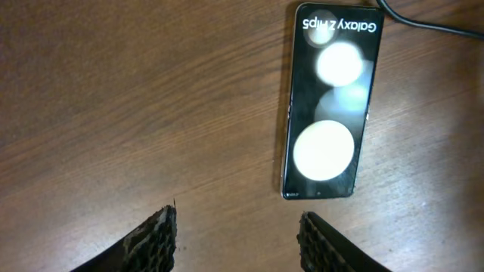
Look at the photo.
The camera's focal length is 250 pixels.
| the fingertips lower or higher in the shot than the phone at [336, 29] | lower |
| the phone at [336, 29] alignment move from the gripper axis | right by 7.4 centimeters and up by 6.3 centimeters |
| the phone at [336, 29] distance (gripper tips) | 16.9 centimeters |
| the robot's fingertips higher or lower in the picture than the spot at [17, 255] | higher |
